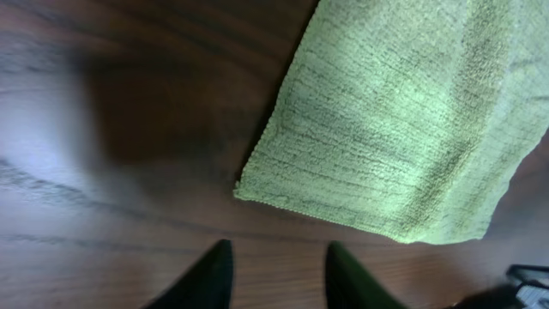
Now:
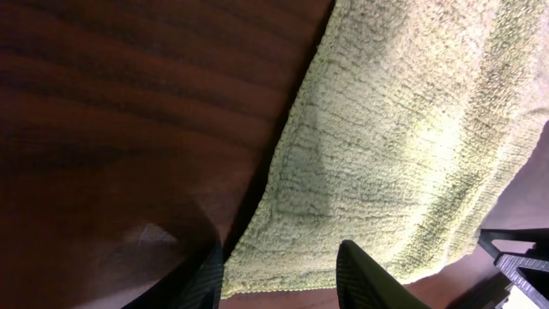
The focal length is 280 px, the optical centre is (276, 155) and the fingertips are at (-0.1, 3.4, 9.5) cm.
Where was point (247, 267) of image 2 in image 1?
[260, 173]
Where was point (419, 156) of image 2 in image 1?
[410, 116]
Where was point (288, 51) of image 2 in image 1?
[294, 11]
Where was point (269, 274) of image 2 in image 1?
[277, 190]
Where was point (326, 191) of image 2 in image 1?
[321, 122]
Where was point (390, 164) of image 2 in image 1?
[381, 116]
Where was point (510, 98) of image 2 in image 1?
[493, 69]
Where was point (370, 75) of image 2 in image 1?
[356, 34]
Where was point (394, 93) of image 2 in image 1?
[380, 53]
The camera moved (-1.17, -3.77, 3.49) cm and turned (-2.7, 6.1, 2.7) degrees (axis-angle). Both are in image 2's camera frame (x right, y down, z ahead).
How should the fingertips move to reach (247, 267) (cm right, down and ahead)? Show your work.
Match in image 1: (260, 173)
Lens distortion: small
Without the rotation = (260, 173) rotated by (2.7, -6.1, -2.7) degrees = (230, 161)
Parallax in y = 161 - 267 = -106 px
Pixels from centre = 161 - 155 = 6 px
Depth = (focal length * move down - pixels from centre * move ahead) / parallax = (280 * (-3.77) - 6 * 3.49) / (-106) = (-1055.6 - 20.94) / (-106) = -1076.54 / (-106) = 10.2 cm
Right of the camera = (x - centre x) * depth / focal length = (247 - 276) * 10.2 / 280 = -1.1 cm
Down from the camera = (y - centre y) * depth / focal length = (267 - 155) * 10.2 / 280 = 4.1 cm
Offset = (right, down, depth) - fingertips = (-1.1, 4.1, 10.2) - (-0.1, 3.4, 9.5) = (-1.0, 0.7, 0.7) cm
Between the fingers? yes
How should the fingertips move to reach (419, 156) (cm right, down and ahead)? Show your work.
Match in image 1: (410, 116)
Lens distortion: small
Without the rotation = (410, 116) rotated by (2.7, -6.1, -2.7) degrees = (374, 99)
Parallax in y = 99 - 156 = -57 px
Pixels from centre = 99 - 155 = -56 px
Depth = (focal length * move down - pixels from centre * move ahead) / parallax = (280 * (-3.77) - (-56) * 3.49) / (-57) = (-1055.6 - (-195.44)) / (-57) = -860.16 / (-57) = 15.1 cm
Right of the camera = (x - centre x) * depth / focal length = (419 - 276) * 15.1 / 280 = 7.7 cm
Down from the camera = (y - centre y) * depth / focal length = (156 - 155) * 15.1 / 280 = 0.1 cm
Offset = (right, down, depth) - fingertips = (7.7, 0.1, 15.1) - (-0.1, 3.4, 9.5) = (7.8, -3.3, 5.6) cm
Between the fingers? no
